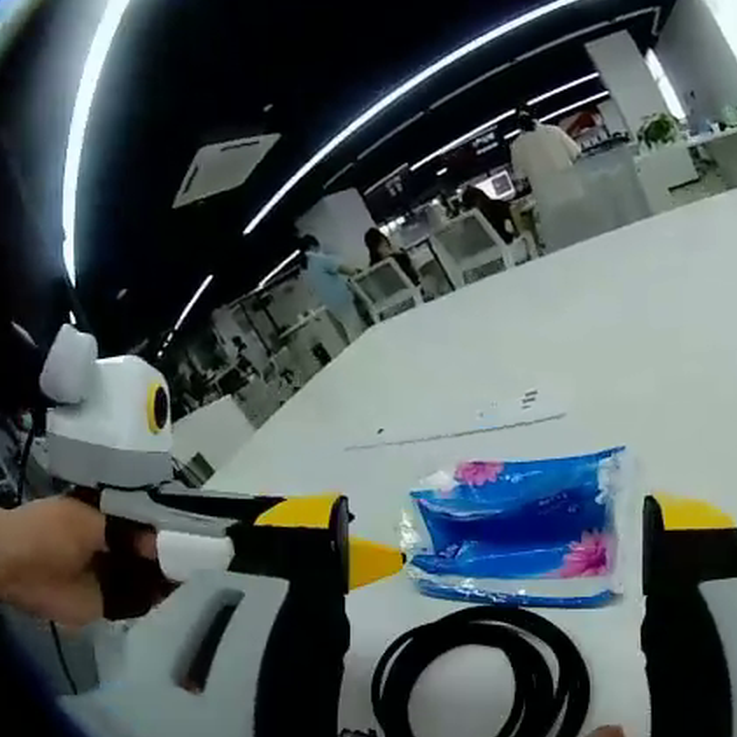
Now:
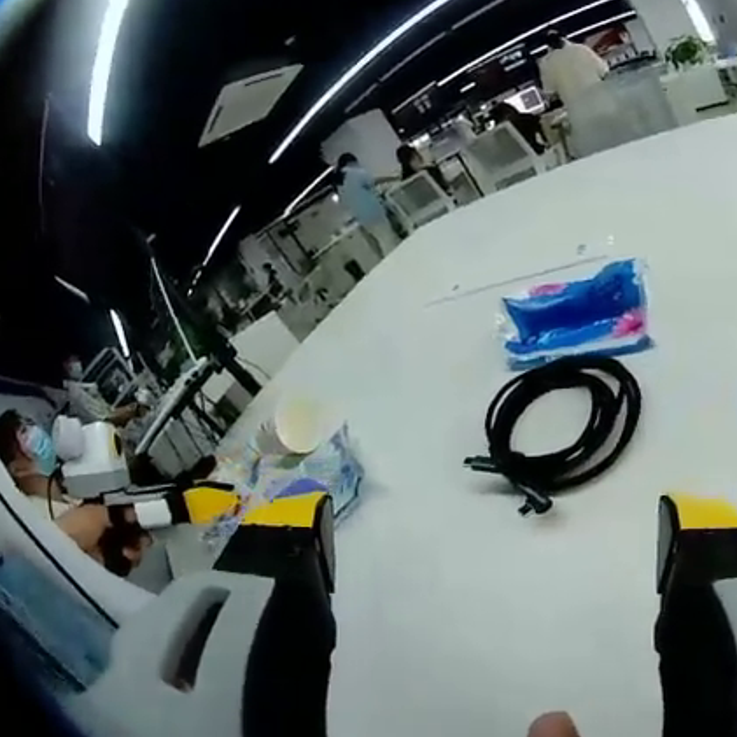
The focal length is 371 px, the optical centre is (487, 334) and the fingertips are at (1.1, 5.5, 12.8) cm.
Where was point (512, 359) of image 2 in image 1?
[420, 581]
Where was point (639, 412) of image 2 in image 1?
[586, 711]
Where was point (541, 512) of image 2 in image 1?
out of view
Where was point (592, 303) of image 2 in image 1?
[534, 520]
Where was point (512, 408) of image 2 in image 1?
[407, 669]
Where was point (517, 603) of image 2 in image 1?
out of view
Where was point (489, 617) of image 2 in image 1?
out of view
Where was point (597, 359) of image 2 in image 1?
[534, 617]
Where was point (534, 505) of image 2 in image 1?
out of view
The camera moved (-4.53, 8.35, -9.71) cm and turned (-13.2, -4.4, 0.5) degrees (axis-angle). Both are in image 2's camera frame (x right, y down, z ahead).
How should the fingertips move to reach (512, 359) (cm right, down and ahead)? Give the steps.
Match in image 1: (420, 581)
Lens distortion: too large to triangulate
Depth ≈ 31.9 cm
Right of the camera = (x − centre x) × depth / focal length = (512 − 487) × 31.9 / 371 = 2.1 cm
Down from the camera = (y − centre y) × depth / focal length = (359 − 334) × 31.9 / 371 = 2.1 cm
From the fingertips = (right, down, depth) − fingertips = (2.1, 2.1, 31.9) − (1.1, 5.5, 12.8) = (1.0, -3.4, 19.1) cm
Between the fingers? no
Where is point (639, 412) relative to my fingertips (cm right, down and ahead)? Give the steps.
Match in image 1: (586, 711)
Lens distortion: too large to triangulate
Depth ≈ 20.3 cm
Right of the camera ≈ 9.0 cm
Down from the camera ≈ 4.6 cm
From the fingertips = (right, down, depth) − fingertips = (9.0, 4.6, 20.3) − (1.1, 5.5, 12.8) = (7.9, -0.9, 7.5) cm
Between the fingers? no
